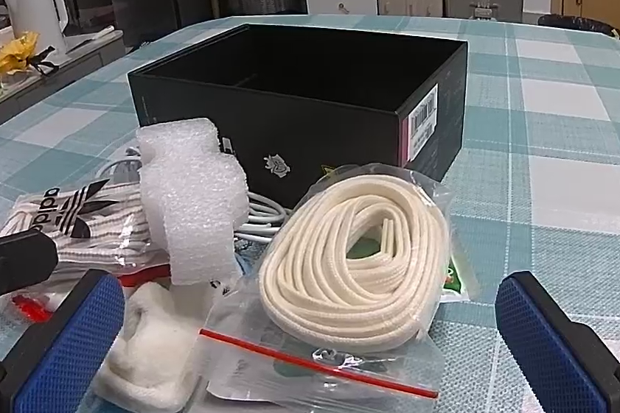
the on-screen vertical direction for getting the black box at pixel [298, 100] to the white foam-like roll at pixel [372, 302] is down
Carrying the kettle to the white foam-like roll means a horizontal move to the right in the frame.
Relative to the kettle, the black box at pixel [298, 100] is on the right in the image.
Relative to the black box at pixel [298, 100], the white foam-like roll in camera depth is closer.
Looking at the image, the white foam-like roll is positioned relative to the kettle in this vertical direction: down.
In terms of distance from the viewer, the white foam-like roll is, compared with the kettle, closer.
